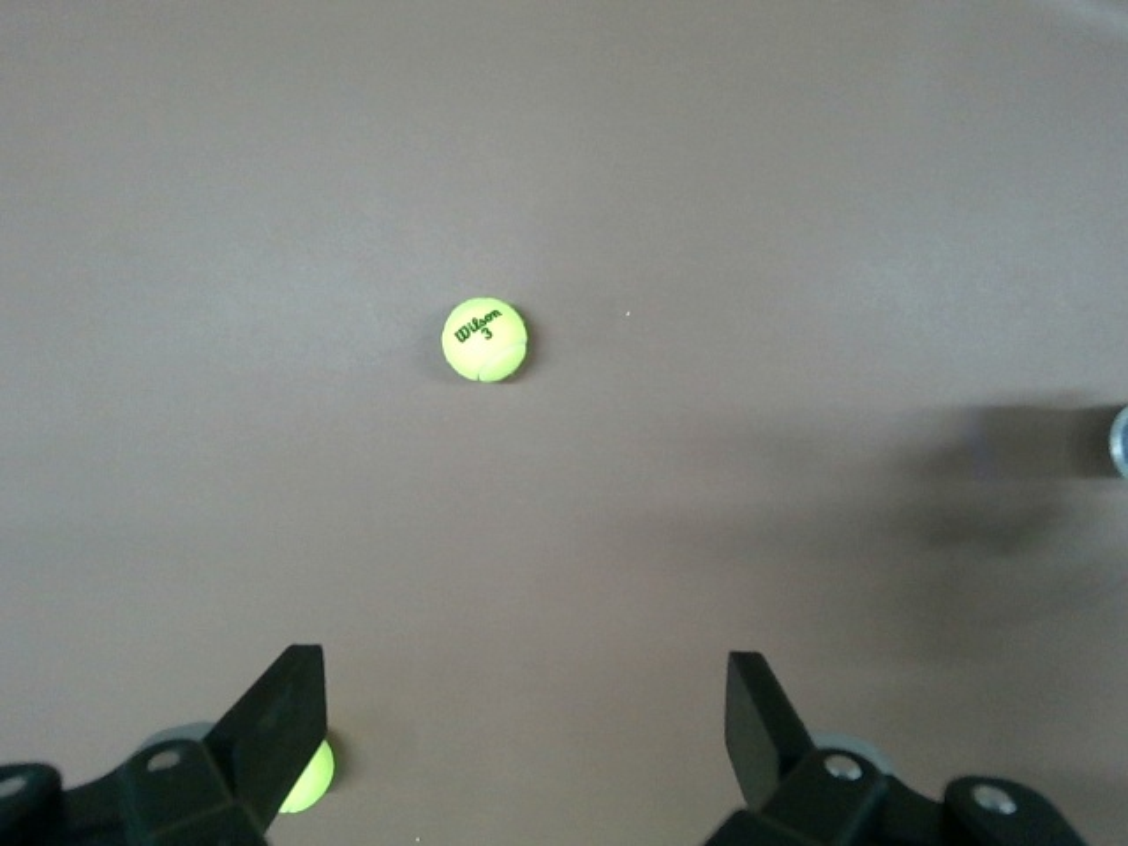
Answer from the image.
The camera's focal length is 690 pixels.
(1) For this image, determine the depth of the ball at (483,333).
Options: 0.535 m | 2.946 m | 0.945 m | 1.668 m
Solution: 0.535 m
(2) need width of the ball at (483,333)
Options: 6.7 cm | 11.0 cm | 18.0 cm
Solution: 6.7 cm
